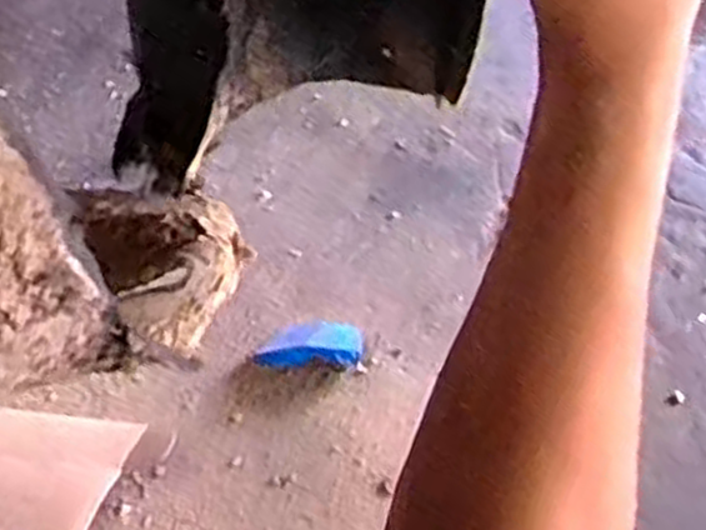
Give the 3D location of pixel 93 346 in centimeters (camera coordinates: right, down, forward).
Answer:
(-13.6, 4.3, 51.1)

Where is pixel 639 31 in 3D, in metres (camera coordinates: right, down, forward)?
(0.073, -0.060, 0.245)

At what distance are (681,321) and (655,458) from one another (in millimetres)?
137

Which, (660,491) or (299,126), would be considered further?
(299,126)

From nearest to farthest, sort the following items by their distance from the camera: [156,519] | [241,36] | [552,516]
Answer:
[552,516], [241,36], [156,519]

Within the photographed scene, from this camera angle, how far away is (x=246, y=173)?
3.791 feet

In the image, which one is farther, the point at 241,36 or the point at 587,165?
the point at 241,36

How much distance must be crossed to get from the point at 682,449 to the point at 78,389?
1.932ft

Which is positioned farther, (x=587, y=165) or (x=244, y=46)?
(x=244, y=46)

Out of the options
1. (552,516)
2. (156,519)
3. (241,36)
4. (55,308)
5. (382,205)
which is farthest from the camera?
(382,205)

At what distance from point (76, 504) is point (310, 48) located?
441 millimetres

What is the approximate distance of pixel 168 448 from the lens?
910mm

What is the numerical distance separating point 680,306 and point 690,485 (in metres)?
0.189

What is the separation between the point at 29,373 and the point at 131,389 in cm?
49.7

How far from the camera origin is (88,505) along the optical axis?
84.1cm

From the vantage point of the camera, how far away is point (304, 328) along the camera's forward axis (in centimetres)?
98.3

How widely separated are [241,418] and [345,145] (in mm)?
379

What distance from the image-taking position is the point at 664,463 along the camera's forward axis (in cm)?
92.0

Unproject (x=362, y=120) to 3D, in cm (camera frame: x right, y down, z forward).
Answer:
(1.2, -17.4, 116.2)

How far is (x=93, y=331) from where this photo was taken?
1.659ft

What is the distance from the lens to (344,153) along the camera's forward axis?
3.776ft

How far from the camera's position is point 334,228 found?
1.090 metres

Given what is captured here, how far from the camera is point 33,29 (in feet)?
4.448
